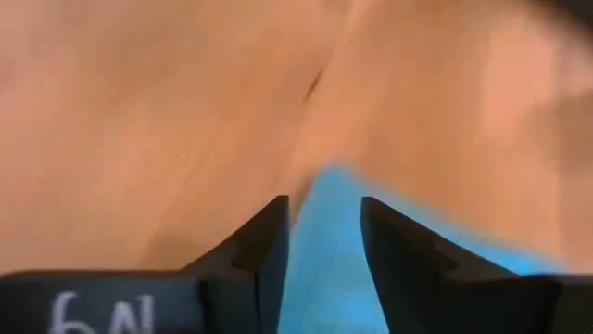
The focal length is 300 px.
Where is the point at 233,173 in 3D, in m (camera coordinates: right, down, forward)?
(-0.037, 0.004, 0.171)

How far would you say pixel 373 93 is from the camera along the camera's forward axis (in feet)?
0.757

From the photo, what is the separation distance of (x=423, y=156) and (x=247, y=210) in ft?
0.468

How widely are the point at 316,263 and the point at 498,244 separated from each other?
15.5 cm

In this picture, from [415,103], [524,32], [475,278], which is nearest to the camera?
[475,278]

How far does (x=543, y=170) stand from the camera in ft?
0.918

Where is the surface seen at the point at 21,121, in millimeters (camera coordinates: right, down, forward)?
(-131, -22, 141)

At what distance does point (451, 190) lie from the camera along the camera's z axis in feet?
0.751

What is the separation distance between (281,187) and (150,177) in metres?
0.071

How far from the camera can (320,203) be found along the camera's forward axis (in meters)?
0.185

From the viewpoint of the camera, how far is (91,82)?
0.519 feet

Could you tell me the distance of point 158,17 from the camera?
0.184 meters

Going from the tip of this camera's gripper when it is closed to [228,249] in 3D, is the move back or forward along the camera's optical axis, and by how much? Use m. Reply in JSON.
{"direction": "back", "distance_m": 0.042}

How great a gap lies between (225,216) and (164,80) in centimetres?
8.7

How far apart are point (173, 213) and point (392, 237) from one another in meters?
0.116

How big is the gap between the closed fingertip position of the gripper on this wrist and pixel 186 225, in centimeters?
8.2

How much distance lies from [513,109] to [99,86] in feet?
1.134

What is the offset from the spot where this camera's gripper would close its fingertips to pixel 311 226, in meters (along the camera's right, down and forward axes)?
(-0.002, 0.017, 0.070)

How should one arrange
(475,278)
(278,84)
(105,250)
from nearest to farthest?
(475,278), (105,250), (278,84)

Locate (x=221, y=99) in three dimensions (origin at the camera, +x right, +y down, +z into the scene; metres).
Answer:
(-0.046, -0.041, 0.183)

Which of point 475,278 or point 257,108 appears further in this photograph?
point 257,108

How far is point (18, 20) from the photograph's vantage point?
15.5 centimetres

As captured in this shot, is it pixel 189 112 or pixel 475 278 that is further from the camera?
pixel 189 112

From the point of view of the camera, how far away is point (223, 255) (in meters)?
0.065

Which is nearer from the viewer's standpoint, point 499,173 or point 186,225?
point 186,225

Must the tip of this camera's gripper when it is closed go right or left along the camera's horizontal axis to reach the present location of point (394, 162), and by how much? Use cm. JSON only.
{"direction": "right", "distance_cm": 5.9}

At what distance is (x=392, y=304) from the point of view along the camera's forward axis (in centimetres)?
7.9
